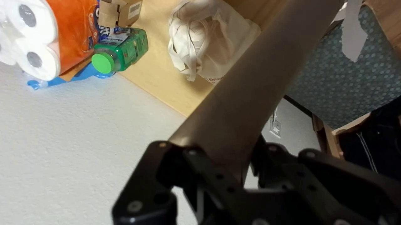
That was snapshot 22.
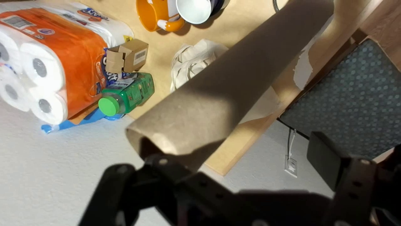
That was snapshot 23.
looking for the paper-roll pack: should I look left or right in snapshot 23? left
